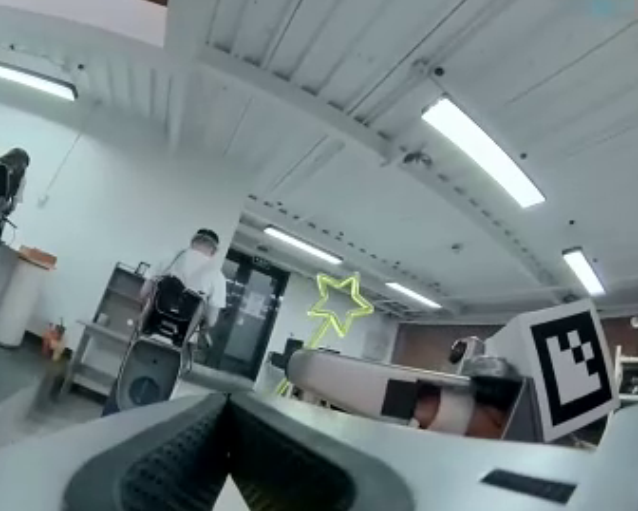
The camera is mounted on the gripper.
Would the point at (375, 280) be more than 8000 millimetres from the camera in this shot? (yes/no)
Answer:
no
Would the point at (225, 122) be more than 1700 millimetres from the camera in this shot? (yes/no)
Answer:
yes
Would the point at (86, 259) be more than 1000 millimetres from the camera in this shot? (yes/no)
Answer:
yes
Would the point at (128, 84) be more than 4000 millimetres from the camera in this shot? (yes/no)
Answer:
no
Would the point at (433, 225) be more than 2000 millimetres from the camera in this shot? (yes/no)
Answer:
yes
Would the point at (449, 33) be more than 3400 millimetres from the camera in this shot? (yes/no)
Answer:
no
